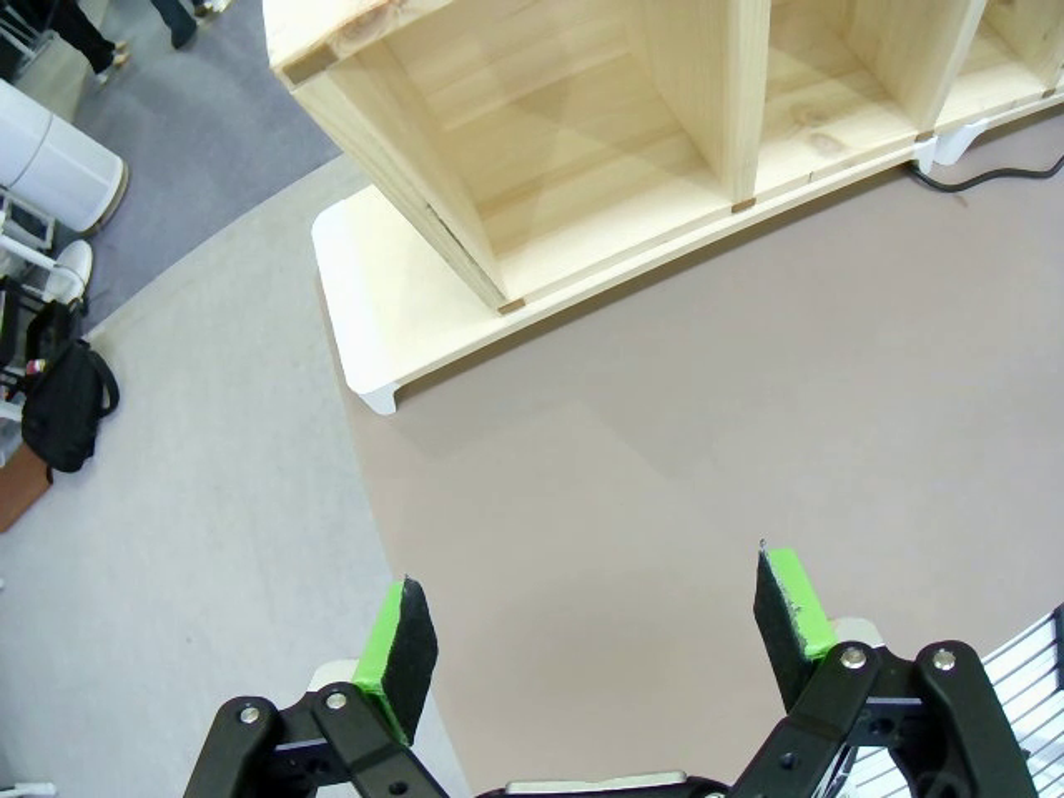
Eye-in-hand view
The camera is four hundred sixty-four millimetres above the floor.
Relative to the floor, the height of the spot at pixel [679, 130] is sixty-three millimetres.
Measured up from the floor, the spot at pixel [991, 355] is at zero millimetres.
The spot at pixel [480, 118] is sixty-seven millimetres above the floor.
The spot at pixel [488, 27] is one hundred fifty-five millimetres above the floor.
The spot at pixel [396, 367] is fifty-two millimetres above the floor.
